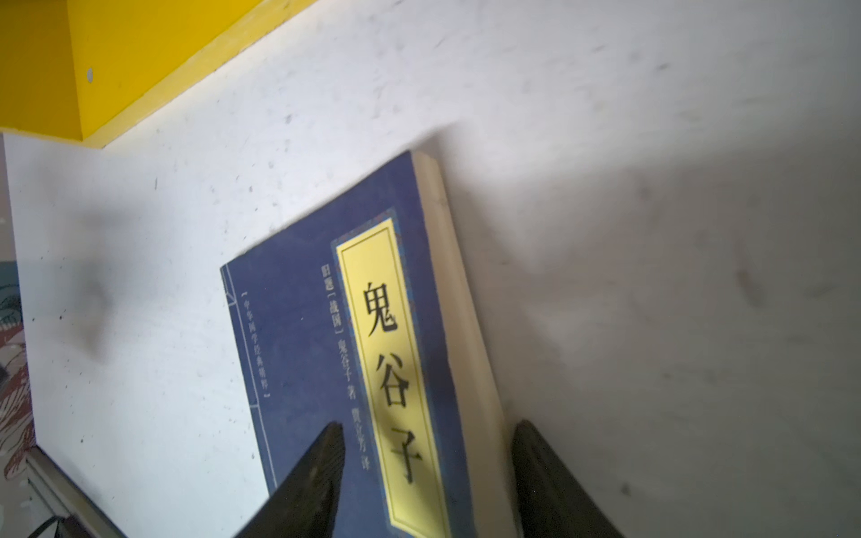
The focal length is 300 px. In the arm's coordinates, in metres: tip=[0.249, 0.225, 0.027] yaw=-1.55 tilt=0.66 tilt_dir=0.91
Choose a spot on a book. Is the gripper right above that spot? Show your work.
Book: at (360, 342)
Where the gripper would land: (425, 437)
Offset right in the image ≈ -0.027 m
Offset up in the image ≈ 0.024 m
Image right, in the arm's axes = (cos(yaw), sin(yaw)) = (cos(-1.55), sin(-1.55)) = (0.021, -1.000)
Image up, in the arm's axes = (-sin(yaw), cos(yaw)) = (1.000, 0.021)
Move = offset right × image right + offset up × image up = -0.027 × (0.021, -1.000) + 0.024 × (1.000, 0.021) = (0.023, 0.028) m
New position = tip + move = (0.249, 0.225) + (0.023, 0.028) = (0.272, 0.253) m
Distance to move = √(0.023² + 0.028²) = 0.036 m
Lined up (within 0.02 m)? 0.036 ≥ 0.02, so no
